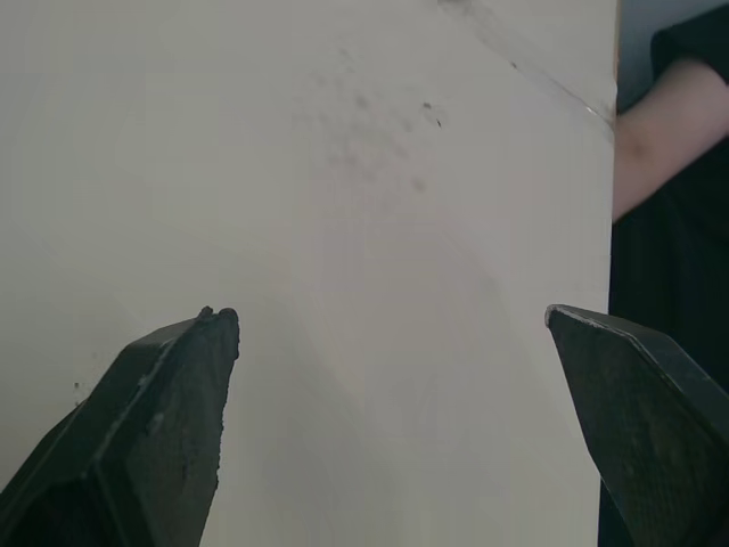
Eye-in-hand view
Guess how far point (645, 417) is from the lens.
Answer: Approx. 6.7 cm.
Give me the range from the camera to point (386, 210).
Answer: Approx. 19.8 cm.
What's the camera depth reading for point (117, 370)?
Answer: Approx. 6.5 cm.
